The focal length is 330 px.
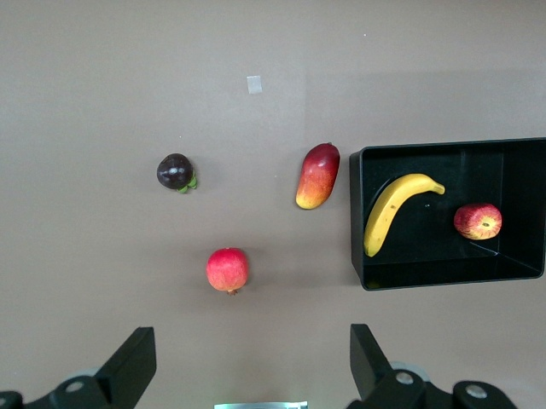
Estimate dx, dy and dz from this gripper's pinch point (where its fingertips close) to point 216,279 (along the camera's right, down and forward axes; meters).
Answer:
(-0.093, 0.062, 0.413)

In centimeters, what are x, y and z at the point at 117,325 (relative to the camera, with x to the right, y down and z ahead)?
(-31.4, 23.4, 65.2)

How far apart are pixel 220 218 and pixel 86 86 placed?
332 millimetres

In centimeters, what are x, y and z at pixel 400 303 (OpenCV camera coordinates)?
(25.4, 19.5, 67.1)

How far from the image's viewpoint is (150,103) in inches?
23.13

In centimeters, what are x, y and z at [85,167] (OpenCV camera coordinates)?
(-34.7, -7.5, 60.1)

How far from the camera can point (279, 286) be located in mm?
653

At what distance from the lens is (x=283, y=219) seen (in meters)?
0.632

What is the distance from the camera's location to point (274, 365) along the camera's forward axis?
26.77 inches

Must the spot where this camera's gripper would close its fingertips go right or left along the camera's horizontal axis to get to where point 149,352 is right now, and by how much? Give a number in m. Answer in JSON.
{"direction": "left", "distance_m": 0.046}

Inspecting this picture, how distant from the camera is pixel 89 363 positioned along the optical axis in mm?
663

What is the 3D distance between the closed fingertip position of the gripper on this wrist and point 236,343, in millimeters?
552

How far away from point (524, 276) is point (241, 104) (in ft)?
1.906

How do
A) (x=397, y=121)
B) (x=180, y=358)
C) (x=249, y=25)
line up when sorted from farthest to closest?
(x=180, y=358)
(x=397, y=121)
(x=249, y=25)

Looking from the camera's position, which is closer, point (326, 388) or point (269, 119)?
point (269, 119)

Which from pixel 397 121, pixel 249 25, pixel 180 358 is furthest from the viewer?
pixel 180 358

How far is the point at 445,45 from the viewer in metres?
0.594

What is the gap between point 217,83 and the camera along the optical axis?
0.587 meters

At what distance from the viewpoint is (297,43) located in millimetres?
582

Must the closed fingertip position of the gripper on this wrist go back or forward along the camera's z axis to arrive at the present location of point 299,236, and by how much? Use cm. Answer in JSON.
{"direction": "forward", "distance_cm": 47.4}

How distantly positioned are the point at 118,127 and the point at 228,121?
7.80 inches

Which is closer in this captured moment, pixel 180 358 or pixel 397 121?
pixel 397 121

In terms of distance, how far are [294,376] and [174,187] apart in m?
0.456

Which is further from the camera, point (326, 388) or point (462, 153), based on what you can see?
point (326, 388)

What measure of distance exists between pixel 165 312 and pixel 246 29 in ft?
1.806

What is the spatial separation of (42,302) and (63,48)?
47.4cm

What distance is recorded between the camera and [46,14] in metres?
0.557
